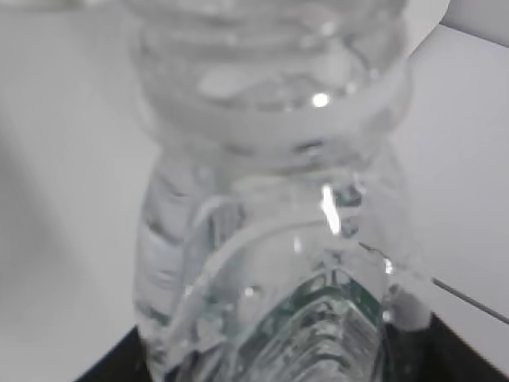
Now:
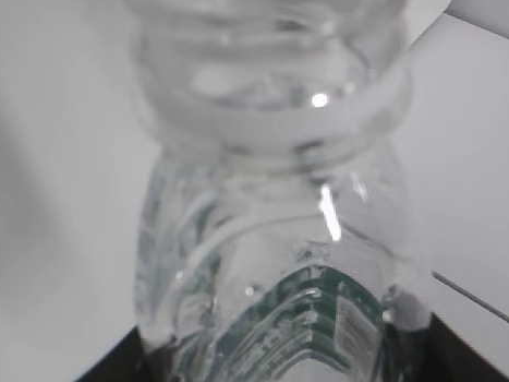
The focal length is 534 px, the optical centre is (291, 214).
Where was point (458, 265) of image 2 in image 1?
[460, 272]
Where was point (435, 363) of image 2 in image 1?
on the gripper
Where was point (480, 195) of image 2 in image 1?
[480, 202]
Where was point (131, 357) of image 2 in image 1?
on the gripper
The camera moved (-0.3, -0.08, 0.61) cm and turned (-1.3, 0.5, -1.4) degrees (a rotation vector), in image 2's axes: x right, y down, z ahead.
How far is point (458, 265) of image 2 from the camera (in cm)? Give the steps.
Match in image 1: (460, 272)
Lens distortion: small
Corrected for the turn = (460, 272) rotated by (1.3, -0.5, 1.4) degrees = (453, 264)
Parallax in x = 453 - 458 = -5 px, too small to triangulate
Depth by eye ≈ 51.5 cm
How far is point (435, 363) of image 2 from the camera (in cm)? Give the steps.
Match in image 1: it moves with the camera, so can't triangulate
Depth by eye ≈ 8.9 cm
